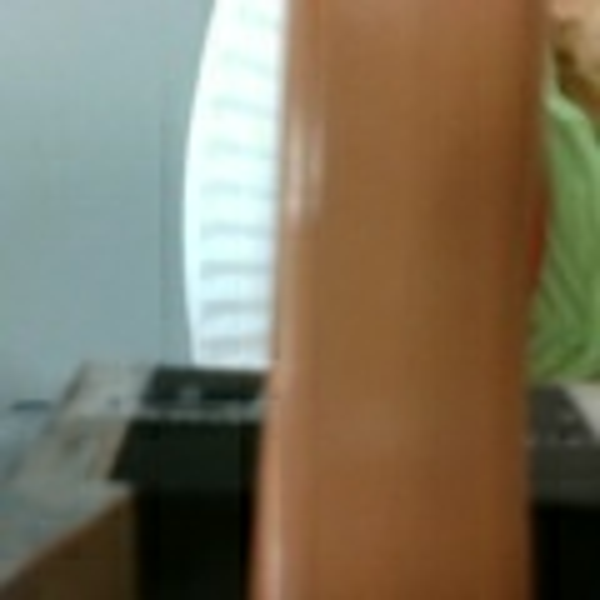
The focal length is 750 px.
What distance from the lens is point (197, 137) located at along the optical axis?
0.168 metres

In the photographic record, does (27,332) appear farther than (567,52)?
Yes

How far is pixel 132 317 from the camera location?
0.226 m

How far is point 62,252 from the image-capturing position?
0.803ft

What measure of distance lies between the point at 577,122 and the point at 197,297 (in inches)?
3.78

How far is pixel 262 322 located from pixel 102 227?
0.286 feet

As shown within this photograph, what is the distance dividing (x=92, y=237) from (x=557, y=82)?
0.531 feet

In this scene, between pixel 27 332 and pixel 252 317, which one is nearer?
pixel 252 317

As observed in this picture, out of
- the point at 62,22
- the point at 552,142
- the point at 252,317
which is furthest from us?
the point at 62,22

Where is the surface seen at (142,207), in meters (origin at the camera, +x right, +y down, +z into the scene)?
(-0.052, -0.034, 0.219)

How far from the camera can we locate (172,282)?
0.214m

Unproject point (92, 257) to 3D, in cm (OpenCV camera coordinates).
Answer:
(-7.2, -2.1, 23.5)

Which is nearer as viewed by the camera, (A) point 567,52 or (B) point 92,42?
(A) point 567,52

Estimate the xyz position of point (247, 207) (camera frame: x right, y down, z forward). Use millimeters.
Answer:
(-17, -26, 166)

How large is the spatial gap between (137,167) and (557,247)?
14.4 cm

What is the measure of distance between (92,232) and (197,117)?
0.268 feet

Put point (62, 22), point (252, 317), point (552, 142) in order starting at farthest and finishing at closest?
1. point (62, 22)
2. point (252, 317)
3. point (552, 142)

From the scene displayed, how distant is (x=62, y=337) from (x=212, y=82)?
12.0 cm

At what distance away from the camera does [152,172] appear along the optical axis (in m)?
0.215

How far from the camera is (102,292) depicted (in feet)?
0.768

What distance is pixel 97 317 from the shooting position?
0.777 ft

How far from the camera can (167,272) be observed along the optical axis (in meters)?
0.215

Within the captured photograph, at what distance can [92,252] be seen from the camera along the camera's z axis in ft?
0.772
